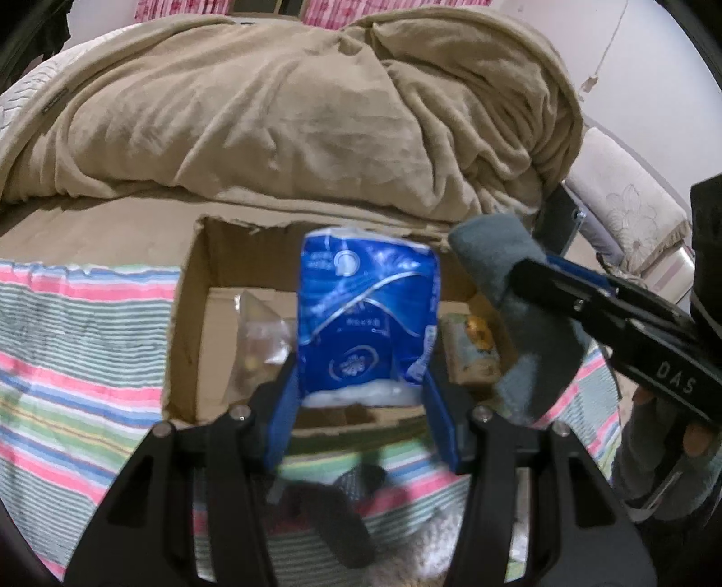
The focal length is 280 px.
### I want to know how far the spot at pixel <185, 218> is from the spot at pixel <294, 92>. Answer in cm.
19.3 cm

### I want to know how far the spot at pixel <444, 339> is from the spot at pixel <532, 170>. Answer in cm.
47.7 cm

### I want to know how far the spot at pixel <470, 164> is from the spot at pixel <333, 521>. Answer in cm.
45.1 cm

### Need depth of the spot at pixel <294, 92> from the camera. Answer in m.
0.252 m

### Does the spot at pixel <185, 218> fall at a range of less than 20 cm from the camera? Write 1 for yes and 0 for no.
0

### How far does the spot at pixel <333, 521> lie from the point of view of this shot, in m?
0.107 m

